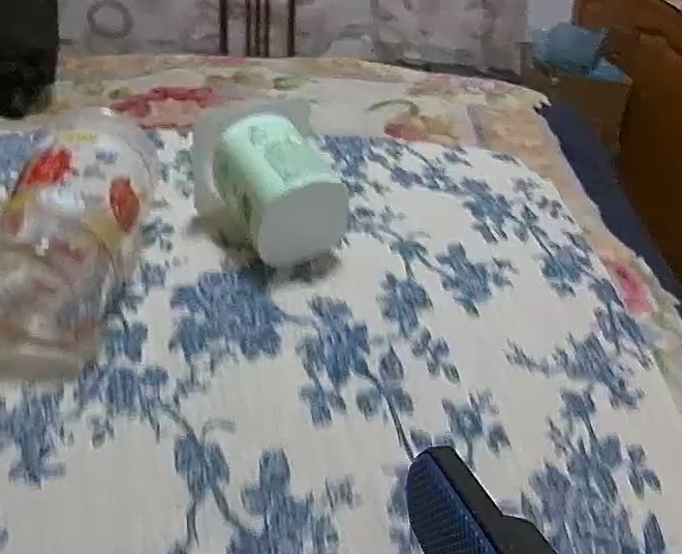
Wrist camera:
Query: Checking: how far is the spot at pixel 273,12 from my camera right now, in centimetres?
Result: 192.8 cm
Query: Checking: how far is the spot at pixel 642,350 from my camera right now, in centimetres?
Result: 26.7 cm
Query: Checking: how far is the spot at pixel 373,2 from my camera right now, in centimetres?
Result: 193.4 cm
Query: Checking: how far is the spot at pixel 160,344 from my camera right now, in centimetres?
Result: 24.1 cm
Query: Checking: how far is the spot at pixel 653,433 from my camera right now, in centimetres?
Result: 22.8 cm
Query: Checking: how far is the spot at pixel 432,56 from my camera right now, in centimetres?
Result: 202.8 cm
